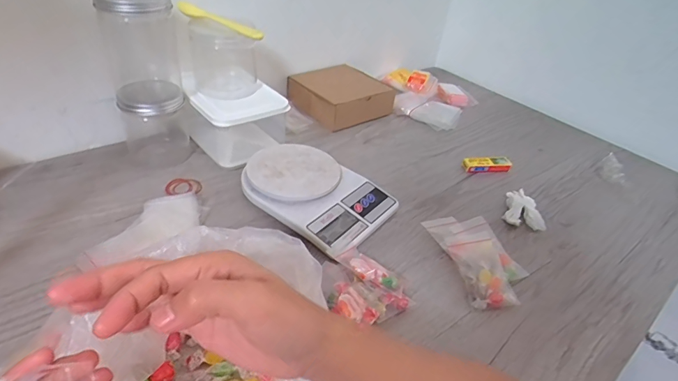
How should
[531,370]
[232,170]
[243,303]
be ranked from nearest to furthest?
[243,303] → [531,370] → [232,170]

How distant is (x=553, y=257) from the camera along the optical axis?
0.532 metres

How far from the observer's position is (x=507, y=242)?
1.767ft

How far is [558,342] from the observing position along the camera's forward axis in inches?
16.82

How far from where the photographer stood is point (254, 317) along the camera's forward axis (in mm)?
186

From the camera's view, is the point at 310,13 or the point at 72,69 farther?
the point at 310,13

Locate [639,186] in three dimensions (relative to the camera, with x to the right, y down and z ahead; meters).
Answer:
(0.506, -0.006, 0.669)

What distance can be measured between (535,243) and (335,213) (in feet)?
0.919

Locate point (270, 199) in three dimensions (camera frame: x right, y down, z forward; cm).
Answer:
(-9.1, 1.3, 52.9)

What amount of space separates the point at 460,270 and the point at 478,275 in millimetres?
21

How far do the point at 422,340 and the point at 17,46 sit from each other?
62.5 cm

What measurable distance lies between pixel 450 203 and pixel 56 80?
1.967ft

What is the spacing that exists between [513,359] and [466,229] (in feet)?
0.559

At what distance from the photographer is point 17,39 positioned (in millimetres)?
519

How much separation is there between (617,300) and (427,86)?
0.605 meters

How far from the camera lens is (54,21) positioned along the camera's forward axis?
52.6cm

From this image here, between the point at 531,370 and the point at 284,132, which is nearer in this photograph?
the point at 531,370

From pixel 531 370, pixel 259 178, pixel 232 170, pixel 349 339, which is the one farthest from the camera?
pixel 232 170

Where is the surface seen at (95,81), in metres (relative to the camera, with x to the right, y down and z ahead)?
(-0.358, -0.161, 0.586)

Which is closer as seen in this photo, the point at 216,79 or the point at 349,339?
the point at 349,339

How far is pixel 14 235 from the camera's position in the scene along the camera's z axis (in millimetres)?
473

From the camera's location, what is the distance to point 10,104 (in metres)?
0.547

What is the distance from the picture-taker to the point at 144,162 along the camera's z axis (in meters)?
0.599
